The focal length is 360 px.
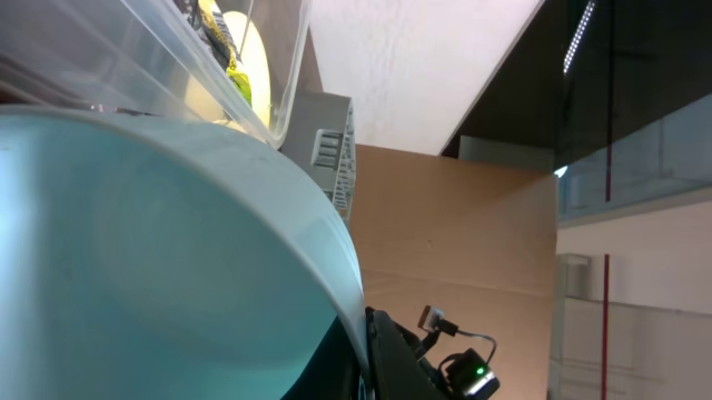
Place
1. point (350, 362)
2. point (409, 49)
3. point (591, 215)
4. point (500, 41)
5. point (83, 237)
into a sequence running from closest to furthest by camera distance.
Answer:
point (350, 362)
point (83, 237)
point (500, 41)
point (409, 49)
point (591, 215)

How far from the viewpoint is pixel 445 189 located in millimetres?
1180

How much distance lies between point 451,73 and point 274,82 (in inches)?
24.73

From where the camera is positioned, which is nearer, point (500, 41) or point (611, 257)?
point (500, 41)

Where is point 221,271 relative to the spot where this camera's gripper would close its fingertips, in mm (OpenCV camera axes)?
(-53, -6, 46)

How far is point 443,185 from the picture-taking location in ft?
3.88

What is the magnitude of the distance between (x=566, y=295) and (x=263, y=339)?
2137 mm

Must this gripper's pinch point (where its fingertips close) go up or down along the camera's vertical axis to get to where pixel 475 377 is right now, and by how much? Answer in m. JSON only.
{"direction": "down", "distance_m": 0.238}

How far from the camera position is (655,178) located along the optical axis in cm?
156.5

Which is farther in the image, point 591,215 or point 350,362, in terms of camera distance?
point 591,215

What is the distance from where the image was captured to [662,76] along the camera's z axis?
1409 mm

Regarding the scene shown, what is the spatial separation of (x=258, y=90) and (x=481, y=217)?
1.06 metres

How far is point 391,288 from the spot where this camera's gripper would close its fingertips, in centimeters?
107.0

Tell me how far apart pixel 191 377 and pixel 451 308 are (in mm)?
1064

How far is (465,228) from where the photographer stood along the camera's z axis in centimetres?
115.5

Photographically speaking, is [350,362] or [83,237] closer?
[350,362]

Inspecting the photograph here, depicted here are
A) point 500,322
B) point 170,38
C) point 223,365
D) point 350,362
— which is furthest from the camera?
point 500,322

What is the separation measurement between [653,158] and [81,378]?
2019 millimetres

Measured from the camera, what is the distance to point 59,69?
15.6cm

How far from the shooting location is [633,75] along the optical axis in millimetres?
1433

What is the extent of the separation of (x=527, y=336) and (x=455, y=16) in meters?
0.94

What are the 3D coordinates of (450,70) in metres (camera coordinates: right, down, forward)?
(0.187, -0.268, 0.739)

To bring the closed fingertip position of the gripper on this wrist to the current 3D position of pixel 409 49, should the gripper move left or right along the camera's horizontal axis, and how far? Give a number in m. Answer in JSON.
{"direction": "right", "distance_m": 0.098}

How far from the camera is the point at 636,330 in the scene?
1.79 m

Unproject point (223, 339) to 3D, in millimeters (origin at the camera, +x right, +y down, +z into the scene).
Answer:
(-57, 58, 150)

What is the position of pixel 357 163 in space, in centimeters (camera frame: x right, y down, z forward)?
(-0.3, -12.4, 120.9)

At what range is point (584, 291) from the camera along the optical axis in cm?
189.6
